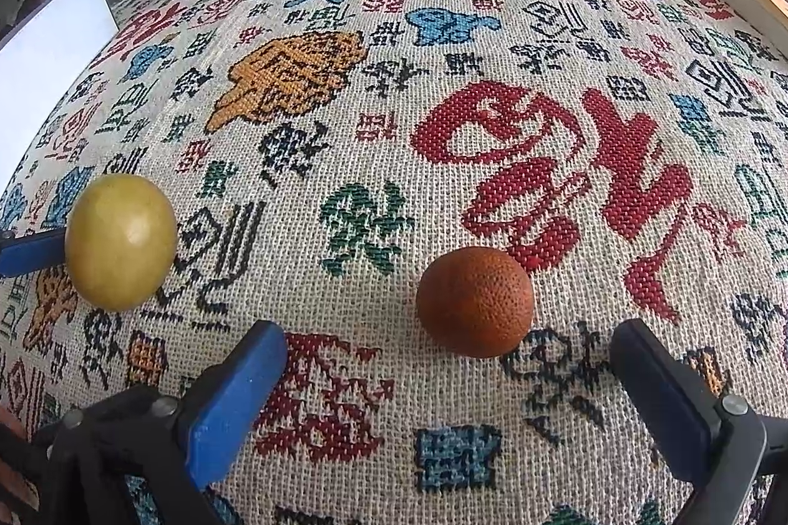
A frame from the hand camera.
Width of the russet orange please. [inches] Answer: ~1.2 inches
What is the distance between the yellow fruit at pixel (121, 240) and the russet orange at pixel (475, 302), measured point to point, in inches? Answer: ~4.6 inches
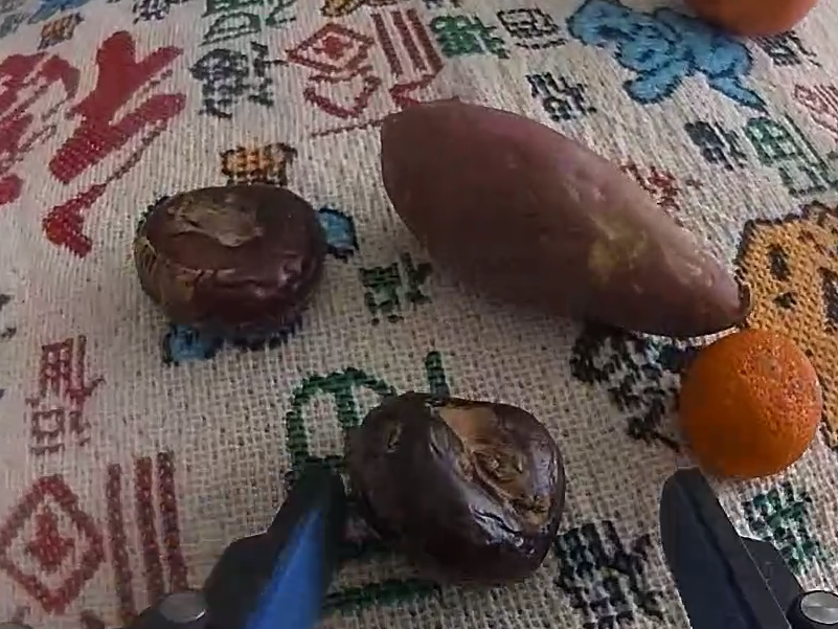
Width of the dark wrinkled fruit please. [inches] Answer: ~1.6 inches
What is the distance between the dark wrinkled fruit at pixel (466, 473) and the small mandarin at pixel (746, 401), measured point to point, in inches? Answer: ~2.4 inches
